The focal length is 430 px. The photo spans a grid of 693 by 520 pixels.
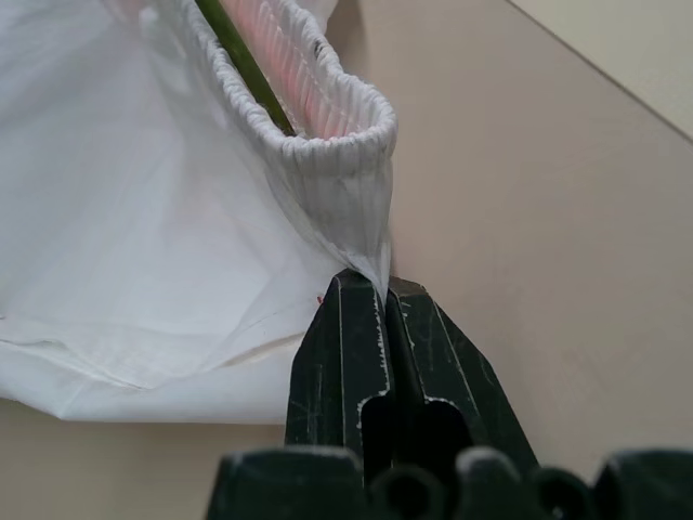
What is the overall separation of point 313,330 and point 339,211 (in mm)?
21

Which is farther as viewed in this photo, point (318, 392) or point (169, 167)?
point (169, 167)

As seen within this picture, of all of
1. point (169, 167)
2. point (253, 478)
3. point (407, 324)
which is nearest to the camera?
point (253, 478)

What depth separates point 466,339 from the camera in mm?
68

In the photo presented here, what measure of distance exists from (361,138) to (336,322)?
0.095 feet

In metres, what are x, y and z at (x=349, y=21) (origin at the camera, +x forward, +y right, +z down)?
(0.240, 0.005, -0.133)

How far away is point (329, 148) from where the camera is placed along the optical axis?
6.5cm

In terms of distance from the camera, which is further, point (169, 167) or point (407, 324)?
point (169, 167)

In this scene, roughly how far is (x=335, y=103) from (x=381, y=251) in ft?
0.10

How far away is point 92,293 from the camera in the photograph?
16.5cm

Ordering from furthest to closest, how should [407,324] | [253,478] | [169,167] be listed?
[169,167] > [407,324] > [253,478]

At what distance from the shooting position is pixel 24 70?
0.698ft

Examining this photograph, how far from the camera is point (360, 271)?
7.6 centimetres

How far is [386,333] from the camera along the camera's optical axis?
67mm

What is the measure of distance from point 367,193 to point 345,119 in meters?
0.02

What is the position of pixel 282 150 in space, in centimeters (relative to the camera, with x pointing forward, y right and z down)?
(6.6, -0.9, -1.7)

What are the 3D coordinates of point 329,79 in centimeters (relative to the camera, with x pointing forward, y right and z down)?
(8.2, -0.2, -3.4)

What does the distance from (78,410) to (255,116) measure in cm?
13.1

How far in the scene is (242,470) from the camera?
0.05 m

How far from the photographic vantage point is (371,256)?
3.06 inches

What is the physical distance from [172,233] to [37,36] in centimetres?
14.9

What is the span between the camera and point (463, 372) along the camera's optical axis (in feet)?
0.21
